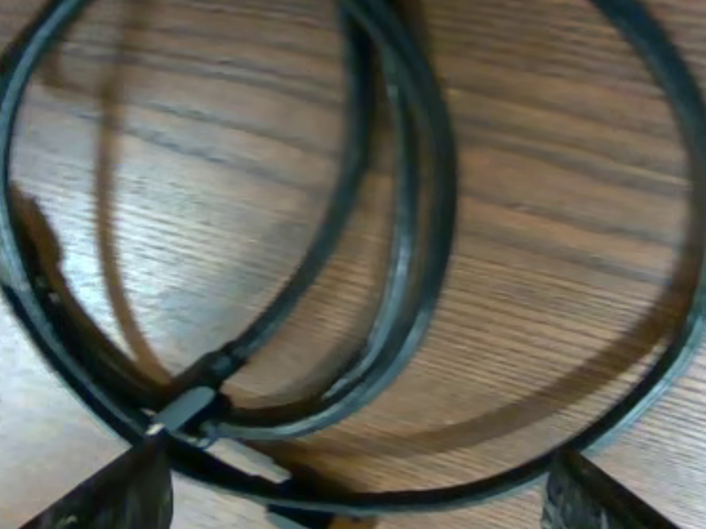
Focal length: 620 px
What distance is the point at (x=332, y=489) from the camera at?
around 18.8 cm
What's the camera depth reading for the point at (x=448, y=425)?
around 16.4 cm
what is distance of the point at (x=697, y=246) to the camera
around 12.6 cm
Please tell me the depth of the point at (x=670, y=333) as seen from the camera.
around 13.4 cm
